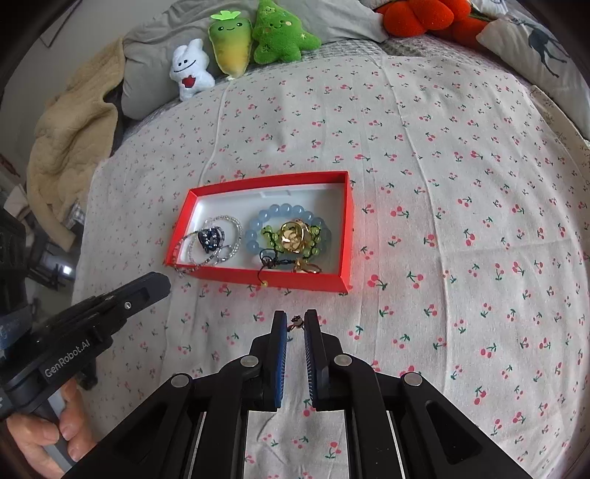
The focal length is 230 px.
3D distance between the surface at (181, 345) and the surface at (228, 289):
9.0 centimetres
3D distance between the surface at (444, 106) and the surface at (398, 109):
7.9 centimetres
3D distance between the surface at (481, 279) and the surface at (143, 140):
65.1 centimetres
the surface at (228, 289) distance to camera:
23.7 centimetres
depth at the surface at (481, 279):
15.9 centimetres
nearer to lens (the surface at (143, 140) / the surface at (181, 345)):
the surface at (181, 345)
